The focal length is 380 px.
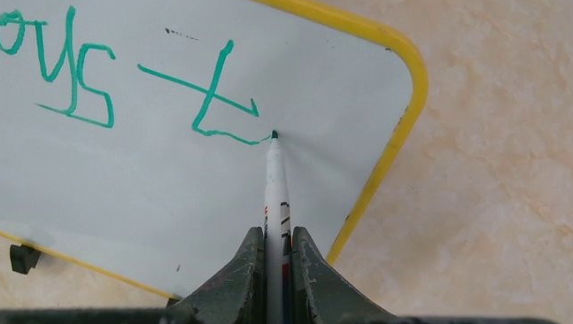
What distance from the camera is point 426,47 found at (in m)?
0.388

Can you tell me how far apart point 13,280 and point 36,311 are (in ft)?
1.376

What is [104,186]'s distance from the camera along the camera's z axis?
254 mm

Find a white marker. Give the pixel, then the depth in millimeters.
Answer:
(275, 192), 154 millimeters

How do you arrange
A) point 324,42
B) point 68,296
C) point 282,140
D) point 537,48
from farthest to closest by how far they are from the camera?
1. point 537,48
2. point 68,296
3. point 282,140
4. point 324,42

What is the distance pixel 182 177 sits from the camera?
22.6 centimetres

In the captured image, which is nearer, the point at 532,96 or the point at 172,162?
the point at 172,162

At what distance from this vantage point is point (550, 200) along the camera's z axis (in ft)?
1.221

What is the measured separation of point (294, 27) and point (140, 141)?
11.4cm

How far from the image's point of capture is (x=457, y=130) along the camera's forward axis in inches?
14.92

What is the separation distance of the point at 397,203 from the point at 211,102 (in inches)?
9.67

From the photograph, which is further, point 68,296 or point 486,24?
point 486,24

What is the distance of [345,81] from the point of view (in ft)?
0.520

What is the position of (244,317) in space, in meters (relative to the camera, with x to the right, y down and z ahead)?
(-0.007, 0.027, 0.066)

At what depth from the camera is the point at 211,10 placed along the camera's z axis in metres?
0.155

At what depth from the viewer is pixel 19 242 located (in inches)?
13.68

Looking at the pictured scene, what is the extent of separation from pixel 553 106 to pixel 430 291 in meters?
0.225

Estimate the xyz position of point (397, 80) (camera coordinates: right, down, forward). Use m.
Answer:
(0.044, -0.032, 0.152)
